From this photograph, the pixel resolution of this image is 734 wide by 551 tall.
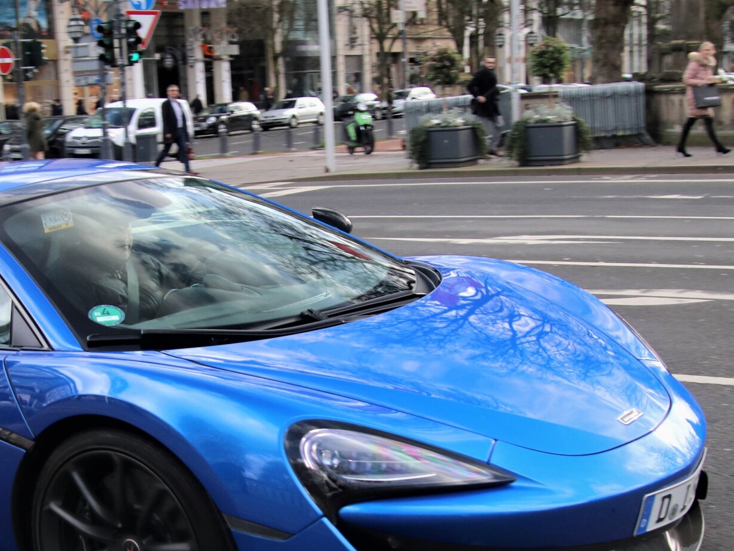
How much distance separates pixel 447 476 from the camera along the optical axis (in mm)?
2789

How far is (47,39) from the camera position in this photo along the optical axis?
2267 inches

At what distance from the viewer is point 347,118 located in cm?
4784

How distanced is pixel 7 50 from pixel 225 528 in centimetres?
4946

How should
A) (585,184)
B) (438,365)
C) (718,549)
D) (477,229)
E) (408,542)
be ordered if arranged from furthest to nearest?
1. (585,184)
2. (477,229)
3. (718,549)
4. (438,365)
5. (408,542)

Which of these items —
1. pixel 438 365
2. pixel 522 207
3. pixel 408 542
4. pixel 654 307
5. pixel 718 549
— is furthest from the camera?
pixel 522 207

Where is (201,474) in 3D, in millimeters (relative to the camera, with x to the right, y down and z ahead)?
(-396, 477, 2877)

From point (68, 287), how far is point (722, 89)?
68.0 ft

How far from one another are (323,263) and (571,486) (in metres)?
1.50

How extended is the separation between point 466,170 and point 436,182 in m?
0.78

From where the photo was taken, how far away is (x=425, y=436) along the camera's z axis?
2.88 m

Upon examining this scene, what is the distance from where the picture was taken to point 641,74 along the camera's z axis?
107 ft

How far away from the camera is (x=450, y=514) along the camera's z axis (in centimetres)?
274

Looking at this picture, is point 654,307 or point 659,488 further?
point 654,307

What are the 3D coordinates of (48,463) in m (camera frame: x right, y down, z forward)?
(-0.85, 0.50, 3.18)

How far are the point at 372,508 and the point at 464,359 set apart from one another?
693 mm

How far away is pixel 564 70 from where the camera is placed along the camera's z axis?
2877 centimetres

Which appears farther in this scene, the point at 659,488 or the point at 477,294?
the point at 477,294

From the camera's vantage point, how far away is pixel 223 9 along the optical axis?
66115 mm

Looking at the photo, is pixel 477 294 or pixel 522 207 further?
pixel 522 207

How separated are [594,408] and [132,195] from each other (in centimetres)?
173

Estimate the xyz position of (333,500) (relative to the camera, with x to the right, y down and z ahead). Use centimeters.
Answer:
(-8, 51, 277)

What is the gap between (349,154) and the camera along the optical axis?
1216 inches
